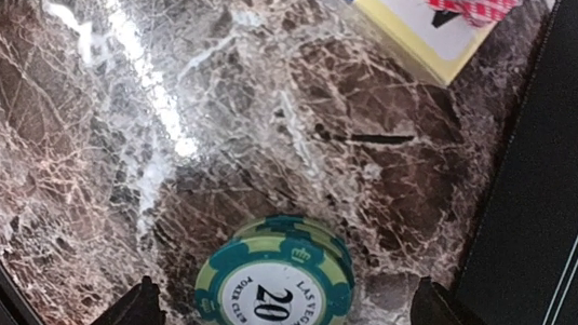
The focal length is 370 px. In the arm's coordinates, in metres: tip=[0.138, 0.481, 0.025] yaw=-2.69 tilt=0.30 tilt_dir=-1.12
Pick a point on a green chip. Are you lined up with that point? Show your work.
Green chip: pixel (272, 290)
Going straight down, the gripper lands at: (287, 305)
Error right in the picture ≈ -0.004 m
Error up in the picture ≈ 0.011 m
Picture right, in the arm's axes = (cos(yaw), sin(yaw)) = (cos(-2.69), sin(-2.69)) = (-0.900, -0.436)
Picture up, in the arm's axes = (-sin(yaw), cos(yaw)) = (0.436, -0.900)
Move = error right × picture right + error up × picture up = -0.004 × (-0.900, -0.436) + 0.011 × (0.436, -0.900) = (0.008, -0.008) m
Target = tip + move = (0.138, 0.481) + (0.008, -0.008) = (0.146, 0.473) m
Length of the move = √(0.008² + (-0.008)²) = 0.011 m
Lined up (within 0.02 m)? 0.011 < 0.02, so yes
